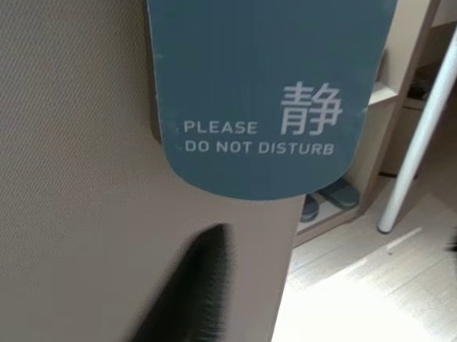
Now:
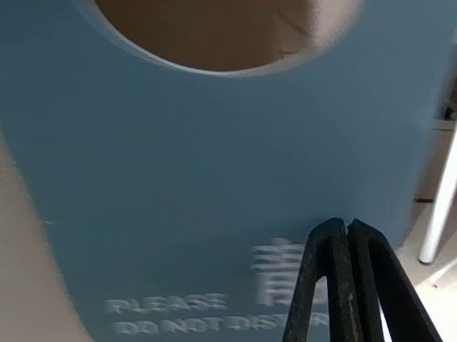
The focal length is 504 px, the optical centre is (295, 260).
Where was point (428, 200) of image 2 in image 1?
[392, 174]
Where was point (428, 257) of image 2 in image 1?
[387, 227]
